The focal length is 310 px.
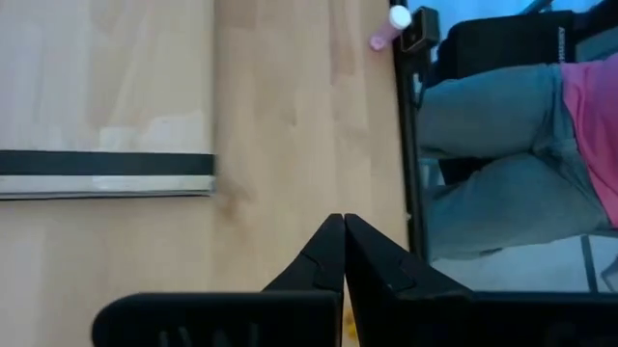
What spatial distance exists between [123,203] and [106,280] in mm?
71

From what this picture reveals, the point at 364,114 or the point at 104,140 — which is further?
the point at 364,114

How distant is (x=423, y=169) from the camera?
443mm

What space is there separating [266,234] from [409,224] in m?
0.188

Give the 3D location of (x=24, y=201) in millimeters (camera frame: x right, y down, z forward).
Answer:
(-253, 22, 273)

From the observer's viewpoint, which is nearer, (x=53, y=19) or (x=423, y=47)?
(x=53, y=19)

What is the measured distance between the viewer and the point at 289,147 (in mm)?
361

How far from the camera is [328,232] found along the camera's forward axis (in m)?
0.088

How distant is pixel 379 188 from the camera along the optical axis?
0.393 meters

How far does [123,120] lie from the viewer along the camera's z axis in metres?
0.270

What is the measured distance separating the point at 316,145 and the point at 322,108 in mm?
48

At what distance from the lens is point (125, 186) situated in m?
0.262

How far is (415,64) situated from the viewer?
412mm

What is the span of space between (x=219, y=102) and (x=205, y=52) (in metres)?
0.057

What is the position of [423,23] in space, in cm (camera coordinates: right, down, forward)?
(13.9, -19.1, 38.6)

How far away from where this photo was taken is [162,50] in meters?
0.289

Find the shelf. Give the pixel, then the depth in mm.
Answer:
(107, 164), 261 mm

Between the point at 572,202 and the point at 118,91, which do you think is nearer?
the point at 118,91
